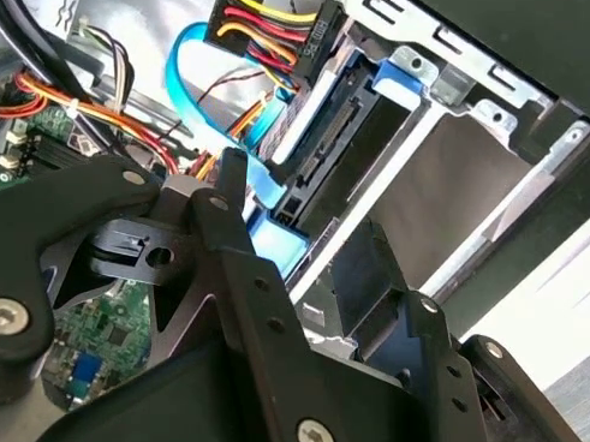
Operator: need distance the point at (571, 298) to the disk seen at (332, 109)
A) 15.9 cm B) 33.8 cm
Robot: B) 33.8 cm
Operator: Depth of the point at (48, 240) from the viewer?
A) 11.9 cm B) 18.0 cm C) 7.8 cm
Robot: C) 7.8 cm
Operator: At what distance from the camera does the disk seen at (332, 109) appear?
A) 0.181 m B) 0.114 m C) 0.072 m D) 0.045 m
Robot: A) 0.181 m
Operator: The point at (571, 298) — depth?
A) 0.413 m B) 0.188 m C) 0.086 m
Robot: A) 0.413 m
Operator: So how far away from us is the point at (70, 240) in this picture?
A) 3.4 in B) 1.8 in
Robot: A) 3.4 in
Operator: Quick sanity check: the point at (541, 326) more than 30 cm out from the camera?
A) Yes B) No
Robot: A) Yes
